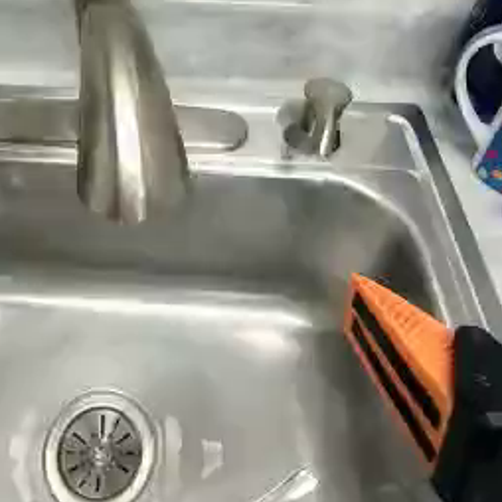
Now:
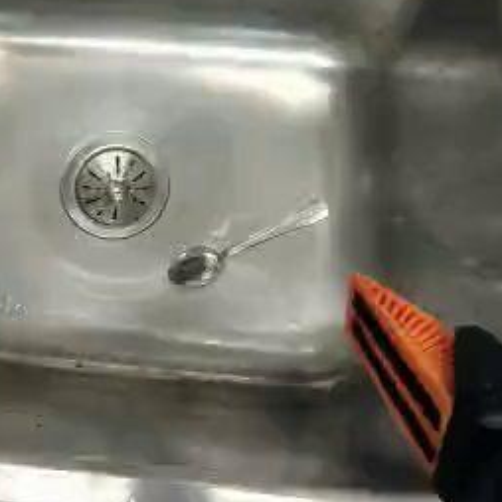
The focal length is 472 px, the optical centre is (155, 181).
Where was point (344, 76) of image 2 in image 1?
[313, 337]
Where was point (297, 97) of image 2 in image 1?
[274, 355]
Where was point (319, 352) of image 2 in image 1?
out of view
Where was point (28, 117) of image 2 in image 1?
[17, 376]
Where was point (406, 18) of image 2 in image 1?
hidden
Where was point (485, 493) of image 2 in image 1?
on the gripper
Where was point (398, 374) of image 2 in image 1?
on the gripper
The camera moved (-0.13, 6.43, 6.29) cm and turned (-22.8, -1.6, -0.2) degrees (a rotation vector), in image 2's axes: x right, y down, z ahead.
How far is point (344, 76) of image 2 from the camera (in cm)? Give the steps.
Same point in image 1: (313, 337)
Lens distortion: small
With the camera's turn undone = (313, 337) rotated by (22.8, 1.6, 0.2) degrees = (320, 145)
Shift in y = 145 - 76 = 69 px
Pixels from centre = 145 - 181 = -36 px
Depth = (focal length × move down - pixels from centre × move ahead) / shift = (472 × 6.43 - (-36) × 6.29) / 69 = (3034.96 - (-226.44)) / 69 = 3261.4 / 69 = 47.3 cm
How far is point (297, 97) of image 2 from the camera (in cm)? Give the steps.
Same point in image 1: (274, 355)
Lens distortion: small
With the camera's turn undone = (274, 355) rotated by (22.8, 1.6, 0.2) degrees = (280, 161)
Shift in y = 161 - 97 = 64 px
Pixels from centre = 161 - 181 = -20 px
Depth = (focal length × move down - pixels from centre × move ahead) / shift = (472 × 6.43 - (-20) × 6.29) / 64 = (3034.96 - (-125.8)) / 64 = 3160.76 / 64 = 49.4 cm
